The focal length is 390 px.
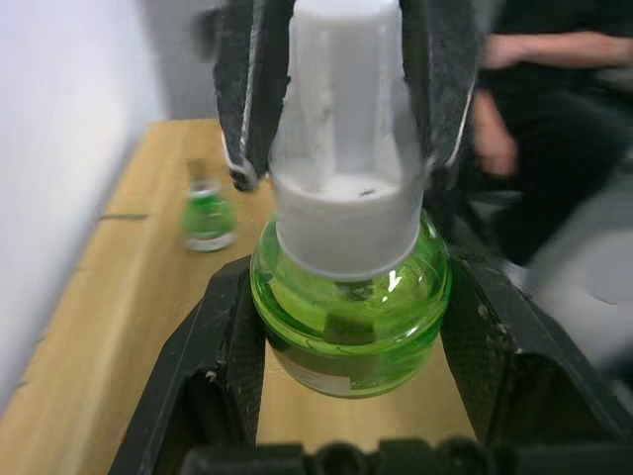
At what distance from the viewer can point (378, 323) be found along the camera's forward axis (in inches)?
2.77

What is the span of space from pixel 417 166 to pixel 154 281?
28.5 cm

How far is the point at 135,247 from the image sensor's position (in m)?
0.34

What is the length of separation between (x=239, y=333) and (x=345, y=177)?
1.30 inches

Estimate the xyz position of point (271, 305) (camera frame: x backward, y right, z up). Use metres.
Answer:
(-0.074, -0.008, -0.013)

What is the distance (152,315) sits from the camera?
277 mm

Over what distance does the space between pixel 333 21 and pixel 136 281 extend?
0.30 m

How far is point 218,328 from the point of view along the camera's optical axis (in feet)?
0.22

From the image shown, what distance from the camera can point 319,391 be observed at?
3.25 inches

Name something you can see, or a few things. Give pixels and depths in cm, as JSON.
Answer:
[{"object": "person", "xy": [554, 119], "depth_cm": 90.2}]

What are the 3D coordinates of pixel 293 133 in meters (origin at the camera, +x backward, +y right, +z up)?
(-0.062, -0.003, 0.016)

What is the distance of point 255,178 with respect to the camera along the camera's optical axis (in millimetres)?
61

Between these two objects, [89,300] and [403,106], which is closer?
[403,106]

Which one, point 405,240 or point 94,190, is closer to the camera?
point 405,240

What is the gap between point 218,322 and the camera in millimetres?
68

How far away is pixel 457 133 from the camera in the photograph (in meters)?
0.06

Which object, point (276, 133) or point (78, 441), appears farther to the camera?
point (78, 441)
